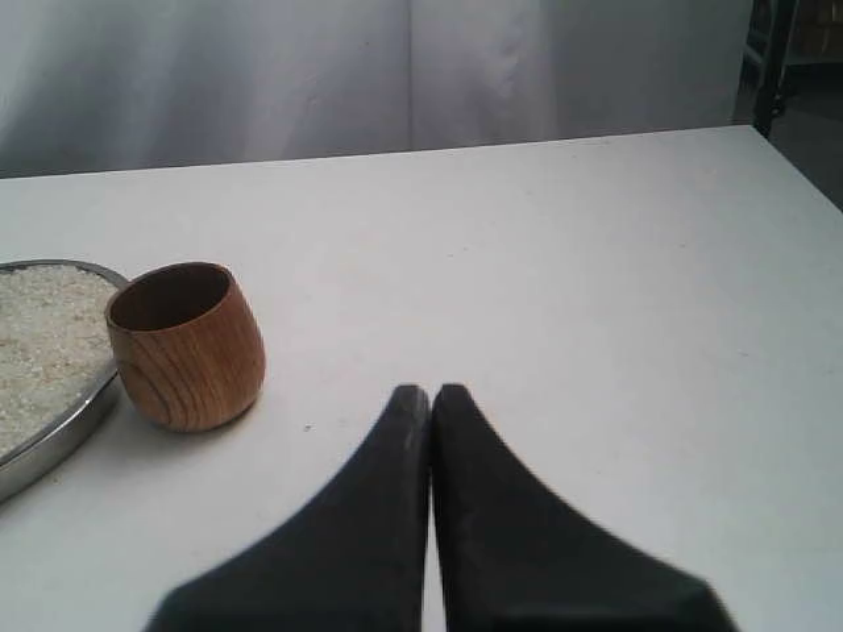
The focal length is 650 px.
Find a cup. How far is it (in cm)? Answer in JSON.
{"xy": [186, 348], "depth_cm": 32.9}
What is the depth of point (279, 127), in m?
0.898
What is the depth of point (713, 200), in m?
0.556
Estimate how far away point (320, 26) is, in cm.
82.5
